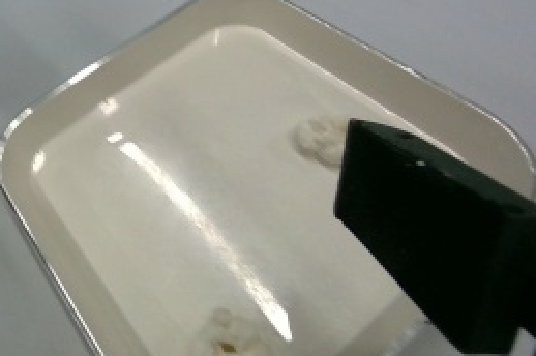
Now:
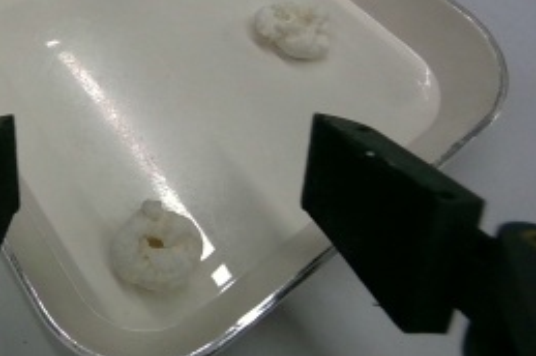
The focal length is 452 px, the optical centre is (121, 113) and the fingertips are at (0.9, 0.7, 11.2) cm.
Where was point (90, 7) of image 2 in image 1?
[151, 129]
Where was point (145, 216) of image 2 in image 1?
[217, 323]
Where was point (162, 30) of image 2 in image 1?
[215, 146]
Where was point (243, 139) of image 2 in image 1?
[297, 245]
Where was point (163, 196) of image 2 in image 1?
[231, 302]
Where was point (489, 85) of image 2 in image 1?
[524, 183]
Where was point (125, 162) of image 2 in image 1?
[193, 271]
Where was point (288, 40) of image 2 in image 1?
[327, 151]
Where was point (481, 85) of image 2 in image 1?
[517, 183]
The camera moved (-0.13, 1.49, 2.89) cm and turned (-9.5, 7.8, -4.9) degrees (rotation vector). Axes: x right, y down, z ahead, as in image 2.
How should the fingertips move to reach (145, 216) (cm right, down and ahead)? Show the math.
Match in image 1: (217, 323)
Lens distortion: small, but there's too little parallax to triangulate reliably
Depth by eye ≈ 11.9 cm
Right of the camera = (x - centre x) · depth / focal length = (145 - 121) · 11.9 / 452 = 0.6 cm
Down from the camera = (y - centre y) · depth / focal length = (216 - 113) · 11.9 / 452 = 2.7 cm
Offset = (right, down, depth) - fingertips = (0.6, 2.7, 11.9) - (0.9, 0.7, 11.2) = (-0.3, 2.0, 0.7) cm
Between the fingers? no
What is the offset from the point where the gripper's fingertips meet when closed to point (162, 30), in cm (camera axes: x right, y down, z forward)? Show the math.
Match in image 1: (215, 146)
Lens distortion: small
Corrected for the turn = (215, 146) rotated by (9.5, -7.8, 4.9) degrees = (152, 76)
Shift in y = 76 - 30 = 46 px
Pixels from centre = 76 - 113 = -37 px
Depth = (focal length · move down - pixels from centre · move ahead) / shift = (452 · 1.49 - (-37) · 2.89) / 46 = (673.48 - (-106.93)) / 46 = 780.41 / 46 = 17.0 cm
Right of the camera = (x - centre x) · depth / focal length = (162 - 121) · 17.0 / 452 = 1.5 cm
Down from the camera = (y - centre y) · depth / focal length = (30 - 113) · 17.0 / 452 = -3.1 cm
Offset = (right, down, depth) - fingertips = (1.5, -3.1, 17.0) - (0.9, 0.7, 11.2) = (0.6, -3.8, 5.8) cm
Between the fingers? no
